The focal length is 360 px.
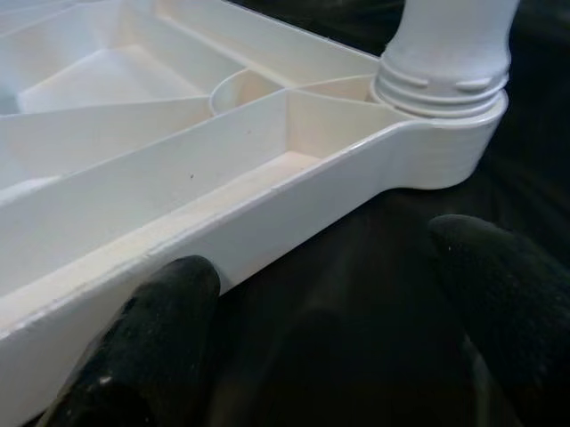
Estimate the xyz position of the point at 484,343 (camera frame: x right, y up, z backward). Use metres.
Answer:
(0.039, -0.027, -0.071)

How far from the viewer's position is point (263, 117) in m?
0.149

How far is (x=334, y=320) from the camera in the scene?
0.104 m

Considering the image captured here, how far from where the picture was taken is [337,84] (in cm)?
16.8

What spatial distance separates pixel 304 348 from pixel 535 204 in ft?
0.429

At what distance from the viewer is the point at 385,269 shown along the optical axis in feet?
0.448

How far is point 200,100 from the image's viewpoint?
0.165 m

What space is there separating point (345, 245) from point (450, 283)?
4.6 centimetres

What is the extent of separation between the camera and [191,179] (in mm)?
137

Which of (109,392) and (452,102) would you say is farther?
(452,102)

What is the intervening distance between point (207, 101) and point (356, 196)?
0.085 m

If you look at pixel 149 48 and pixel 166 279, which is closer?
pixel 166 279

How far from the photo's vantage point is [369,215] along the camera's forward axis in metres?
0.135

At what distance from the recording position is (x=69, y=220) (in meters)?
0.114

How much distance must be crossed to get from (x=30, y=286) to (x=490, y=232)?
0.428 feet

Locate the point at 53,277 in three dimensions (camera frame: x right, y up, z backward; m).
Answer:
(-0.074, -0.022, -0.115)

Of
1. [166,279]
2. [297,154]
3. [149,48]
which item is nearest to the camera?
[166,279]

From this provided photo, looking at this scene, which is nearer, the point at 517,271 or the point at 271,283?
the point at 517,271

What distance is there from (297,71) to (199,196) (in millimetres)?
101

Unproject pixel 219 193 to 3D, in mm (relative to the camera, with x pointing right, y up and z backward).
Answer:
(-26, 6, -142)

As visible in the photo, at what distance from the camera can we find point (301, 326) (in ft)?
0.344

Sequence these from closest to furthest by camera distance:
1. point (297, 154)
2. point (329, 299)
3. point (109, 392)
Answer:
point (109, 392), point (329, 299), point (297, 154)

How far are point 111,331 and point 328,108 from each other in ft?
0.374
